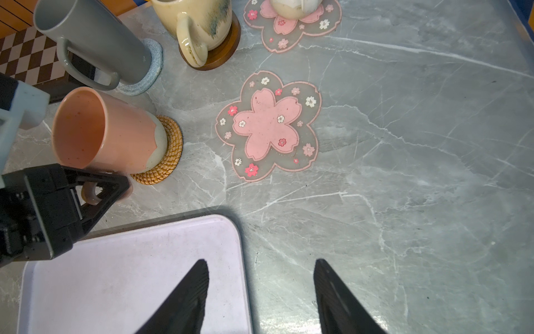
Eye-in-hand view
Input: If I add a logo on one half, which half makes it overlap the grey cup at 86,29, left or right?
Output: left
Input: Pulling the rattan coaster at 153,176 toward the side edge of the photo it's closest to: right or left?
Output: left
